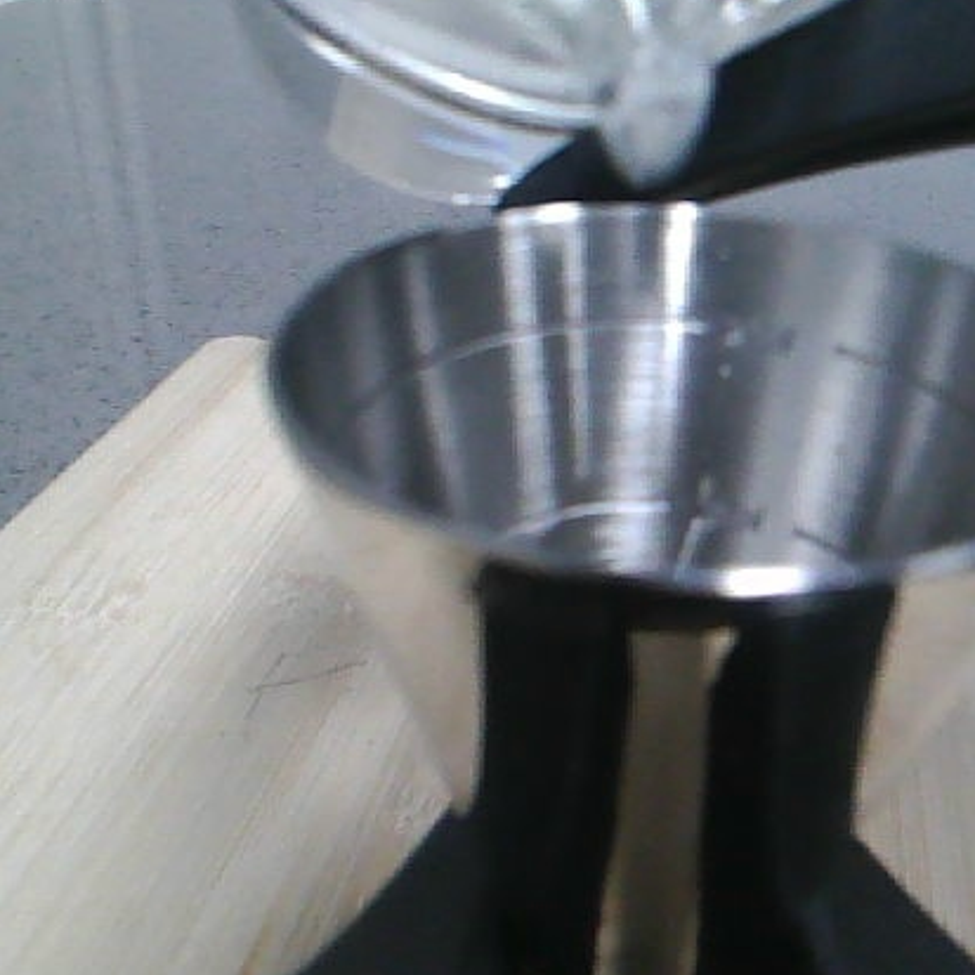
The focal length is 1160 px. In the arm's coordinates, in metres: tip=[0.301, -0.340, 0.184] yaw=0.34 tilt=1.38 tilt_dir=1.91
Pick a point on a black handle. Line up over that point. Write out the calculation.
Black handle: pixel (947, 53)
Going straight down, the gripper lands at: (637, 814)
Offset right in the picture ≈ 0.018 m
Offset up in the picture ≈ 0.004 m
Picture right, in the arm's axes = (cos(yaw), sin(yaw)) = (cos(0.34), sin(0.34)) = (0.943, 0.333)
Picture up, in the arm's axes = (-sin(yaw), cos(yaw)) = (-0.333, 0.943)
Move = offset right · picture right + offset up · picture up = 0.018 · (0.943, 0.333) + 0.004 · (-0.333, 0.943) = (0.016, 0.010) m
Goal = tip + move = (0.301, -0.340) + (0.016, 0.010) = (0.317, -0.330) m
Distance to move = √(0.016² + 0.010²) = 0.019 m
Already lined up (within 0.02 m)? 0.019 < 0.02, so yes
